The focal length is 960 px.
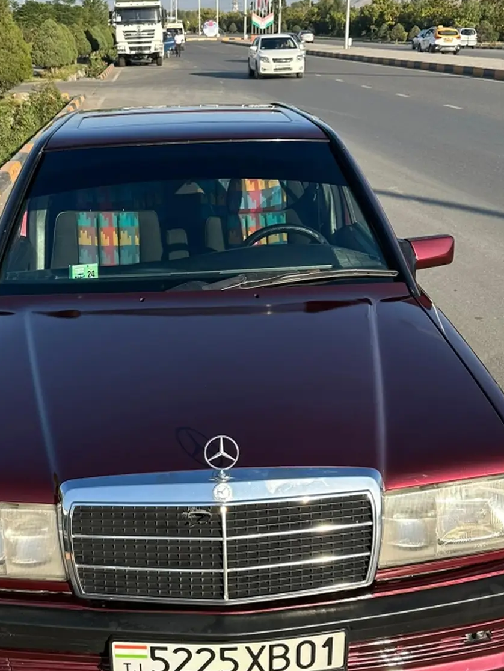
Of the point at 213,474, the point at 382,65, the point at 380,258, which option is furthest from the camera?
the point at 382,65

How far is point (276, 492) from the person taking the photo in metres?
2.22

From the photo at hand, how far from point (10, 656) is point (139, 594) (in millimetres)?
388

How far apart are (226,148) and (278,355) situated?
1.30 metres

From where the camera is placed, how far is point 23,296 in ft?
10.9

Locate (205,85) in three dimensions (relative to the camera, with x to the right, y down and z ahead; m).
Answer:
(-1.43, -7.63, 29.93)

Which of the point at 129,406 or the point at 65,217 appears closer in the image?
the point at 129,406

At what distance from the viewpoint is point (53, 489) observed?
2247 millimetres

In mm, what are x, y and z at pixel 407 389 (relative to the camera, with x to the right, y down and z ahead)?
(428, 151, 2672)

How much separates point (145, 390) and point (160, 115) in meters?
2.11

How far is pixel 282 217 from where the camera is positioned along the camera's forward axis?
11.9ft

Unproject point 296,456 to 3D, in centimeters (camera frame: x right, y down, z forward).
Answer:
(11, 29, 229)

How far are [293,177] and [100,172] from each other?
0.74 m

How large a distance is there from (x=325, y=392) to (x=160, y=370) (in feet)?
1.55

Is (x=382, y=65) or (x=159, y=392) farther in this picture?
(x=382, y=65)

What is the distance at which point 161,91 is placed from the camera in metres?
27.7

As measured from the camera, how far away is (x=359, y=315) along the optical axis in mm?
3158

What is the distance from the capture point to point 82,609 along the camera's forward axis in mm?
2275

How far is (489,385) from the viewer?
9.07 feet

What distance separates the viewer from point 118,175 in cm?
368

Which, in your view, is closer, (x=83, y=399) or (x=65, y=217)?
(x=83, y=399)

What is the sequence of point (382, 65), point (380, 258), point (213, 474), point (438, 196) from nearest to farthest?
point (213, 474)
point (380, 258)
point (438, 196)
point (382, 65)

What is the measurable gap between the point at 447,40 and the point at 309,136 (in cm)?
5115
